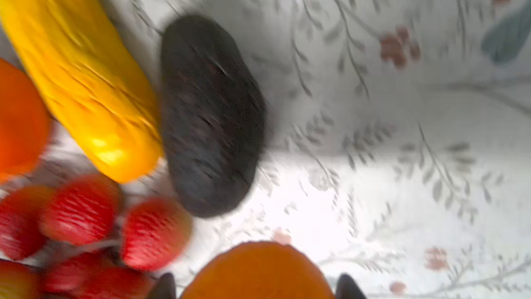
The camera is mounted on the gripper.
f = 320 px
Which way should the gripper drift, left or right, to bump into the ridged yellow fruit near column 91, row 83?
Left
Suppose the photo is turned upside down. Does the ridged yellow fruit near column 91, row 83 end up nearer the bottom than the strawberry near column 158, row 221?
Yes
